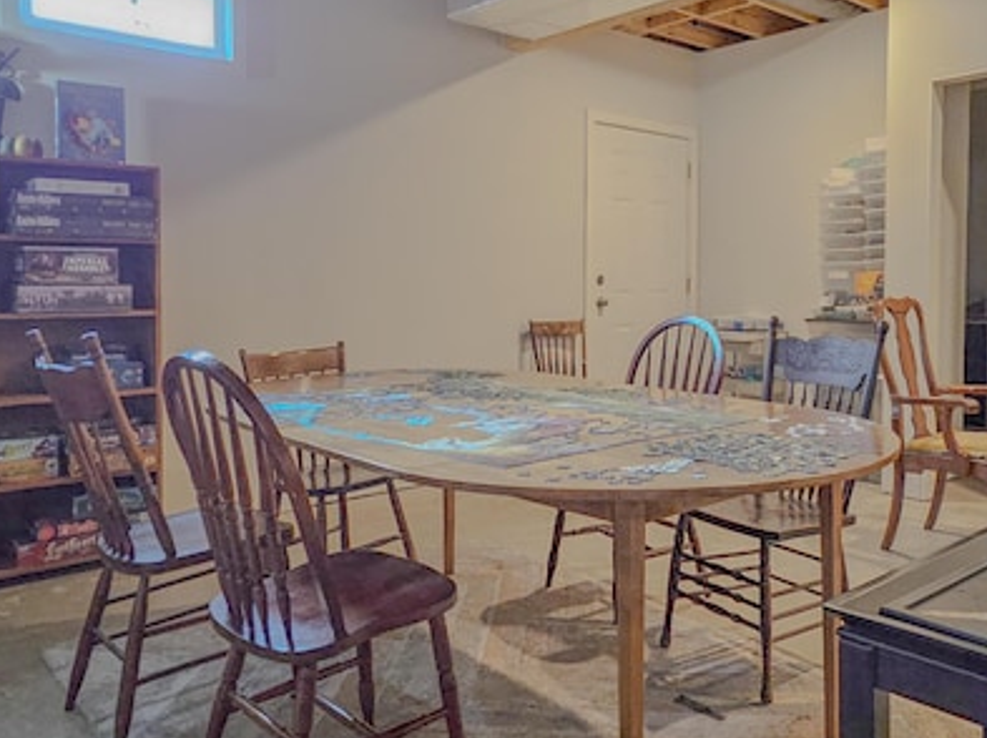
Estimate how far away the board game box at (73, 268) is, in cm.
321.1
